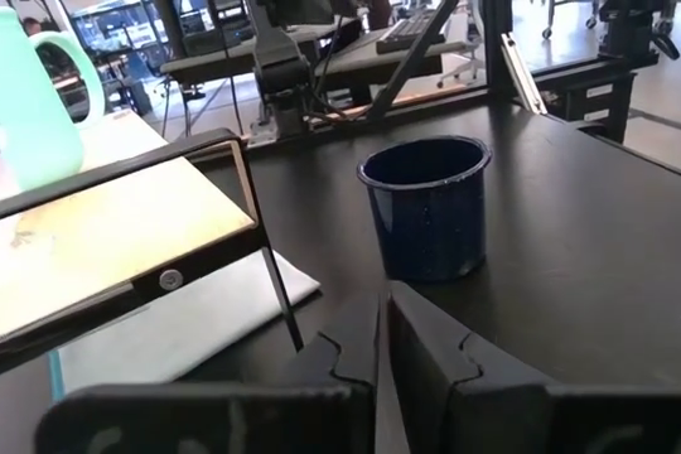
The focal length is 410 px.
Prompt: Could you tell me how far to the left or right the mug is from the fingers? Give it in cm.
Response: right 4.6 centimeters

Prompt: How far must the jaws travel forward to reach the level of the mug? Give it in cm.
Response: ~17.1 centimeters

